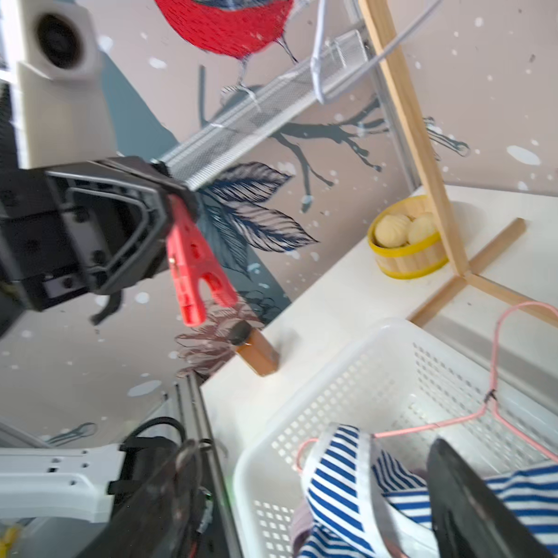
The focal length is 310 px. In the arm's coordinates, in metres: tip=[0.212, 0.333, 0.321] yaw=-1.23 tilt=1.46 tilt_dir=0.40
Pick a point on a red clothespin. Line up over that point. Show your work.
Red clothespin: at (193, 260)
Spot straight below the gripper: below the picture
Gap right in the picture ≈ -0.039 m
Gap up in the picture ≈ 0.068 m
Picture right, in the arm's axes = (cos(yaw), sin(yaw)) = (cos(-1.23), sin(-1.23)) = (0.334, -0.942)
Picture up, in the arm's axes = (-sin(yaw), cos(yaw)) = (0.942, 0.334)
Move = gap right · picture right + gap up · picture up = -0.039 · (0.334, -0.942) + 0.068 · (0.942, 0.334) = (0.051, 0.059) m
Goal = tip + move = (0.212, 0.333) + (0.051, 0.059) = (0.263, 0.392) m
Distance to move = √(0.051² + 0.059²) = 0.078 m
Lined up already (within 0.02 m)? 0.078 ≥ 0.02, so no
